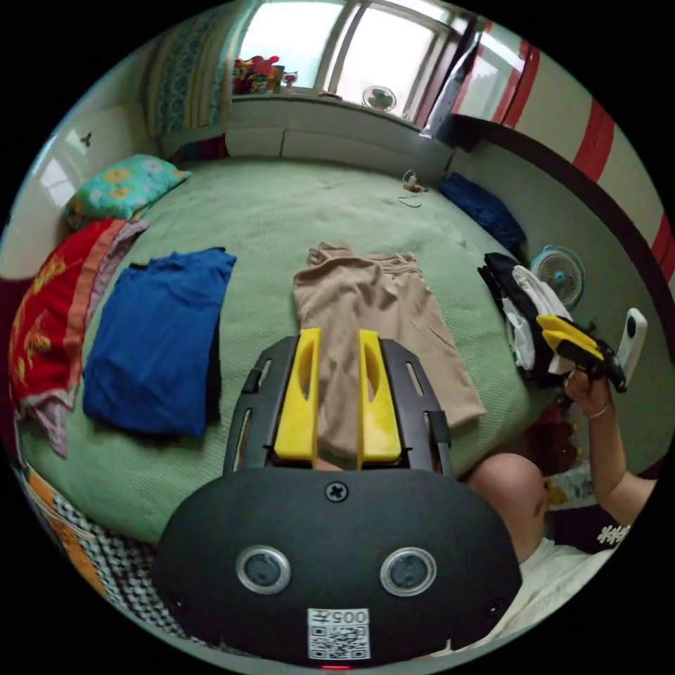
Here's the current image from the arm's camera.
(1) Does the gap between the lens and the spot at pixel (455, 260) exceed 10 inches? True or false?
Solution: True.
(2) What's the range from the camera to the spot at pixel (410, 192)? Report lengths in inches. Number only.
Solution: 41.4
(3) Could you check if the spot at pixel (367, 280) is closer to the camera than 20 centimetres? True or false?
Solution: False.
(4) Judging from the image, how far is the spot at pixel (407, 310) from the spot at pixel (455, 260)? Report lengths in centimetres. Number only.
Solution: 43.1
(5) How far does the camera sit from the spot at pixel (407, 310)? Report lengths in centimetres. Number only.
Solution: 41.4
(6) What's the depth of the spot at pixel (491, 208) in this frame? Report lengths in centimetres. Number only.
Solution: 100.1
